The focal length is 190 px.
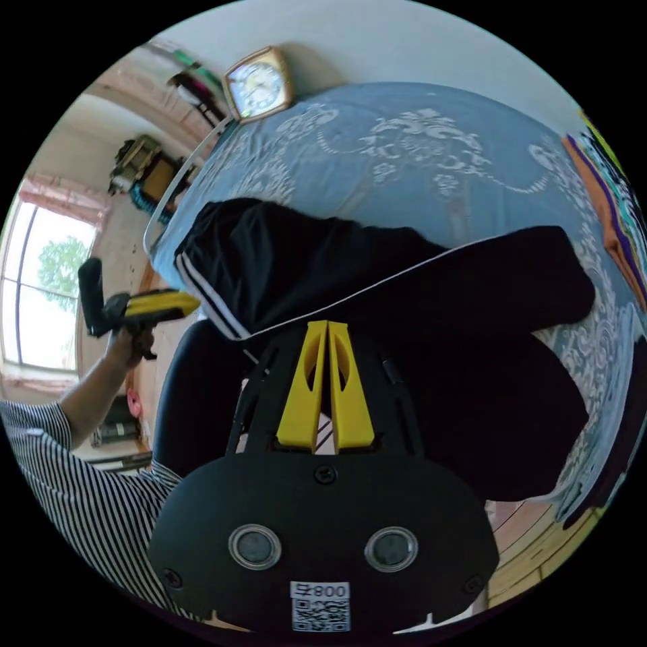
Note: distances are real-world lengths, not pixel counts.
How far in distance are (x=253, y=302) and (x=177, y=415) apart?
28.7 centimetres

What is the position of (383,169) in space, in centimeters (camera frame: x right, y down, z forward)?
(11.2, -31.7, 28.6)

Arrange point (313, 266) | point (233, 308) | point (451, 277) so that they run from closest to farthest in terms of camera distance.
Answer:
point (451, 277), point (313, 266), point (233, 308)

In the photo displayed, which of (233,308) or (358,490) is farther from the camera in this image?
(233,308)

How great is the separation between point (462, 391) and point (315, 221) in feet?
1.071

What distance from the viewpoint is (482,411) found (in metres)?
0.184

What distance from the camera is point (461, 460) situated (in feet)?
0.592

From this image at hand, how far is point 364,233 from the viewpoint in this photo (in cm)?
24.0

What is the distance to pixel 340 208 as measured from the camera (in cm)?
31.4

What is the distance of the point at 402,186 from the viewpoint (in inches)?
10.62

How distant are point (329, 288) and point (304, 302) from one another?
0.044 m

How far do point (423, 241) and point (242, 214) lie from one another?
36.3 centimetres

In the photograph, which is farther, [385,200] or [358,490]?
[385,200]

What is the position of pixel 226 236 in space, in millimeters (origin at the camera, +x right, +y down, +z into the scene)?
(-221, -206, 353)

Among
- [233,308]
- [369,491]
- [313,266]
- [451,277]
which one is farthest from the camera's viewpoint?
[233,308]

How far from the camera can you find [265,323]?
1.010 feet

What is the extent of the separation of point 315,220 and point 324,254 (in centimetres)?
6.9

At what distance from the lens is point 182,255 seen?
1.455ft

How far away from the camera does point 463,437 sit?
0.614 ft

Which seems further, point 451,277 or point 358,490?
point 451,277

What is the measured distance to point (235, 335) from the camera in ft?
1.128

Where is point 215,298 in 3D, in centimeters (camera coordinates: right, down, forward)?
(-24.5, -7.0, 37.2)

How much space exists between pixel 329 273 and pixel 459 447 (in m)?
0.300
